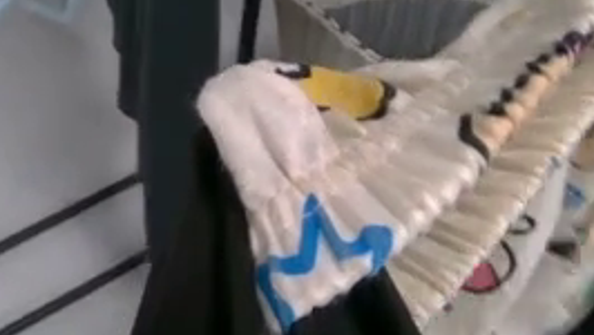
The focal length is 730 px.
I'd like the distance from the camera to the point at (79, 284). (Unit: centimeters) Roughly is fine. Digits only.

114

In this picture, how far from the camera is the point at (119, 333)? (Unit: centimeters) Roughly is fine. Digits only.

111

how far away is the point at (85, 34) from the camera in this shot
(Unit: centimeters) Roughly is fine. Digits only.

148

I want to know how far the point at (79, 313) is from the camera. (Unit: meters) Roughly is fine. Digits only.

1.12

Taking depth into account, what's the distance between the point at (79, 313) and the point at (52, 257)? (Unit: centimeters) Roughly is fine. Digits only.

11

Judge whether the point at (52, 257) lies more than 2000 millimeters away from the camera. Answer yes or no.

no

